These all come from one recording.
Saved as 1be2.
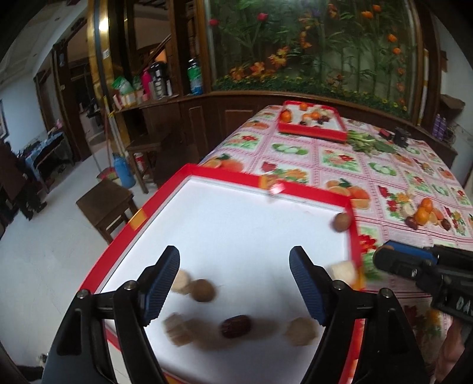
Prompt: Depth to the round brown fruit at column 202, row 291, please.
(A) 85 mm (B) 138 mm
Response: B

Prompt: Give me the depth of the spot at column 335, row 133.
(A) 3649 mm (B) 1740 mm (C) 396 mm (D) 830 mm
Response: C

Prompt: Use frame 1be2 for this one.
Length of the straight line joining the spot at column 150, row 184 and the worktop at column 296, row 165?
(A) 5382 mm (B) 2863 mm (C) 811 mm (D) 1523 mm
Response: D

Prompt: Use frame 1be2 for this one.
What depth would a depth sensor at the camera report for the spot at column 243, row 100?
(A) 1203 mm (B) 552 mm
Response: A

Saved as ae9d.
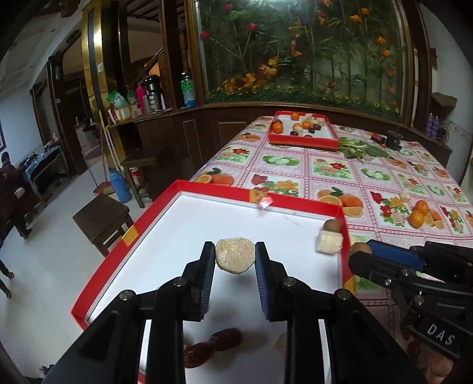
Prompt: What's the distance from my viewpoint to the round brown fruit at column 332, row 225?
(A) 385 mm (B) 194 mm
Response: B

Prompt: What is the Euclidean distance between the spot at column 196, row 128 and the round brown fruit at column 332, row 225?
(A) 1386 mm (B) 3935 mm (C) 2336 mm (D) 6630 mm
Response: A

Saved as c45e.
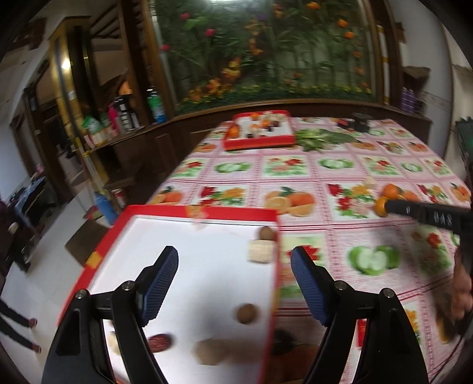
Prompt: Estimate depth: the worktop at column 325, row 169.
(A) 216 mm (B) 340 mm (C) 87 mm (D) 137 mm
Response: B

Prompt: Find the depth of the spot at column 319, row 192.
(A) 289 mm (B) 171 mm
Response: A

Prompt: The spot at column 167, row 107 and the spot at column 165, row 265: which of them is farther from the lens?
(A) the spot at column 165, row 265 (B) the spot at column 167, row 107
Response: B

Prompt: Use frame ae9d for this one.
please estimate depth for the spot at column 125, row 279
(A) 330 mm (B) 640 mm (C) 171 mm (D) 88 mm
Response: C

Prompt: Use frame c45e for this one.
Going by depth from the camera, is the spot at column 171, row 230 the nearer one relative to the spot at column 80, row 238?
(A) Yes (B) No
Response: A

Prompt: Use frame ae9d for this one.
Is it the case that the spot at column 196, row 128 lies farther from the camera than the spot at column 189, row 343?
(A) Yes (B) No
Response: A

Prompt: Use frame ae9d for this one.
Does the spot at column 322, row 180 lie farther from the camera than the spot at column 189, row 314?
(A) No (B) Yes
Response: B

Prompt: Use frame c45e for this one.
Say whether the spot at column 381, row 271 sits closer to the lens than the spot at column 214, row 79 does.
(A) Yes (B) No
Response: A

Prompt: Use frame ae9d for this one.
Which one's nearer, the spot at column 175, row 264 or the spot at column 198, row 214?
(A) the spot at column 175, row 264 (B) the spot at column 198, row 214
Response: A

